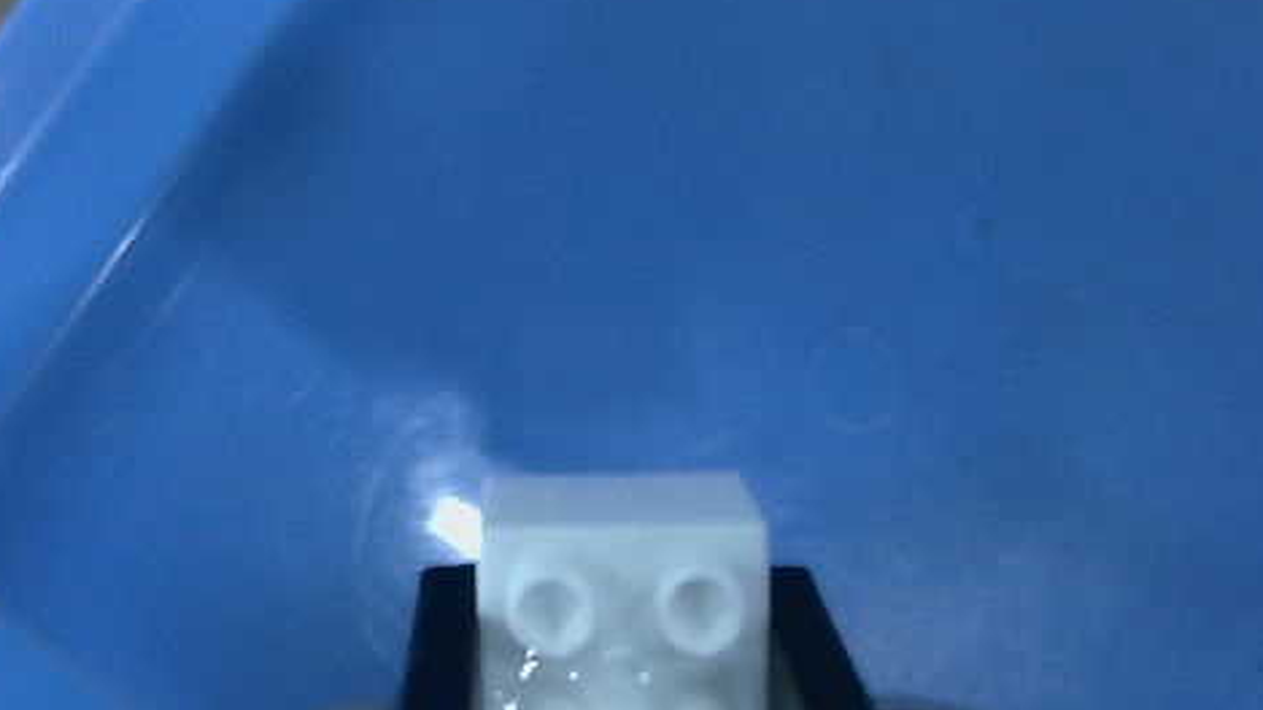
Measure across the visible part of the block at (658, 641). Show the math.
Physical size ≈ 3.1 cm
Edges: (479, 641), (767, 641)
Apparent size = 767 - 479 = 288 px
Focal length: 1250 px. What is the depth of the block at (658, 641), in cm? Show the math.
Distance = focal length × physical size / apparent size = 1250 × 3.1 / 288 = 13.5 cm
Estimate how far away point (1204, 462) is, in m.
0.198
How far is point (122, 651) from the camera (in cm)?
20.7
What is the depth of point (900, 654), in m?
0.203
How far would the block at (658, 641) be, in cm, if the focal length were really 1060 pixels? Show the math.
Distance = focal length × physical size / apparent size = 1060 × 3.1 / 288 = 11.4 cm
